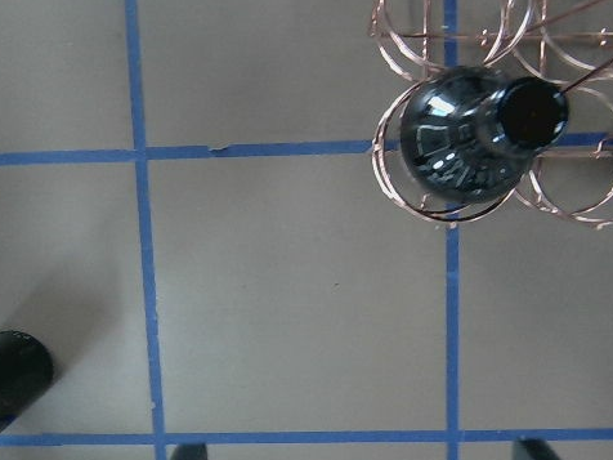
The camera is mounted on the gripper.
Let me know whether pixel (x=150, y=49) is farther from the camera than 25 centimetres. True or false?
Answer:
true
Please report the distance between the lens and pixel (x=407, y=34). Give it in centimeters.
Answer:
45.0
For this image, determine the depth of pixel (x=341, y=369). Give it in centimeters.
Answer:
48.5
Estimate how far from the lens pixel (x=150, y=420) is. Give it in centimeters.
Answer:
50.1
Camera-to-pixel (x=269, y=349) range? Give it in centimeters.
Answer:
48.7
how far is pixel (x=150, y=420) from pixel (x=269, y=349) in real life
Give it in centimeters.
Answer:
12.0
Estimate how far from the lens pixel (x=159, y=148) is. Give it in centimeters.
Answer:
47.3
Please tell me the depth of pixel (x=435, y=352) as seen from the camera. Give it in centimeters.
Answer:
47.8
